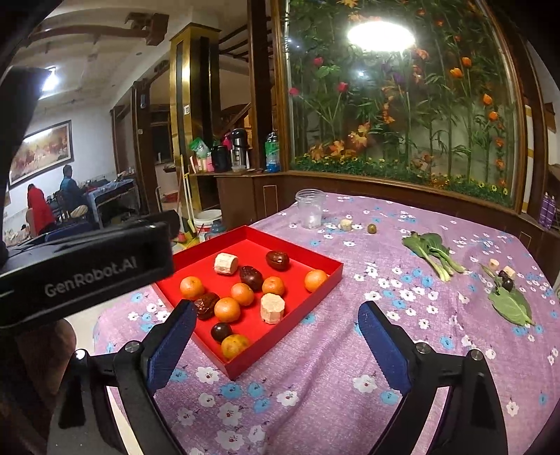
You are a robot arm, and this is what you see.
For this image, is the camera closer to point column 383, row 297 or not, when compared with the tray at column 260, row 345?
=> no
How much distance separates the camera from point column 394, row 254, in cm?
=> 40 cm
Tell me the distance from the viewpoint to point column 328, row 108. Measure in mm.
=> 1271 mm
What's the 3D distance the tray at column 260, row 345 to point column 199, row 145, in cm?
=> 204 cm
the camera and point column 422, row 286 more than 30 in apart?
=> no
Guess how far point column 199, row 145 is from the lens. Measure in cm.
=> 181 cm
